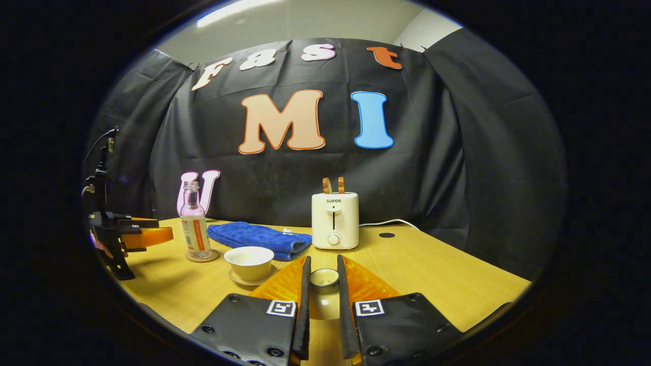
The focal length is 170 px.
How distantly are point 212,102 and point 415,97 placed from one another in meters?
1.154

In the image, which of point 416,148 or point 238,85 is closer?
point 416,148

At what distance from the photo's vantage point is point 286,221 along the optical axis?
73.9 cm

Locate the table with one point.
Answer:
[447, 285]

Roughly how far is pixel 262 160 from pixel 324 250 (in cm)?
52.4

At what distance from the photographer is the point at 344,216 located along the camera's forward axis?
16.68 inches

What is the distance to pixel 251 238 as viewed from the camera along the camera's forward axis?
0.436 metres

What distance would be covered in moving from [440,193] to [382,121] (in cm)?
44.9

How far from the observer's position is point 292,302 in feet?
0.209

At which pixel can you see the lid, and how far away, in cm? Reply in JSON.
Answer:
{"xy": [323, 277], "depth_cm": 11.2}

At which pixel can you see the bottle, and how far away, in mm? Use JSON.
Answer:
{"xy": [193, 223], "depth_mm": 276}

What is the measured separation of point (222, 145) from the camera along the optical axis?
0.695 meters

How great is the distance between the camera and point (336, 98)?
671 mm

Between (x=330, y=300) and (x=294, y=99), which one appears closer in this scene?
(x=330, y=300)

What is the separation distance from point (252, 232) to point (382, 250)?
0.423 metres

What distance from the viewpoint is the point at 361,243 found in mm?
488

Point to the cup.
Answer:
(249, 262)

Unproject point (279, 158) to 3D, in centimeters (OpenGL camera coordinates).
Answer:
(-20.6, 14.8, -69.7)

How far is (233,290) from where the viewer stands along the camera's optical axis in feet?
0.672

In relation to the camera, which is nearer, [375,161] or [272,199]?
[375,161]

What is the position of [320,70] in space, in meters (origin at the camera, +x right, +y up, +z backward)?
(-0.033, 0.730, -0.678)
